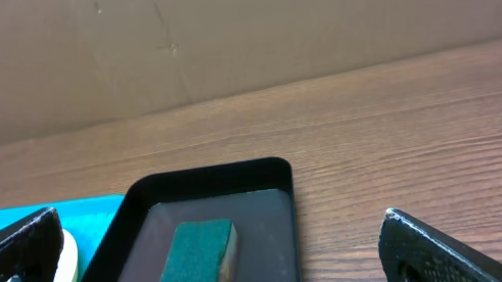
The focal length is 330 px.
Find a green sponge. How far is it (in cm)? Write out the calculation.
Pixel: (199, 265)
Edges: (169, 254), (235, 254)
Span in pixels = 235 − 169 = 66 px
True span ≈ 5.8 cm
Depth = focal length × true span / span in pixels = 330 × 5.8 / 66 = 29.0 cm
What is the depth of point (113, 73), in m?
0.644
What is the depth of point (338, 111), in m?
0.482
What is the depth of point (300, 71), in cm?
60.6
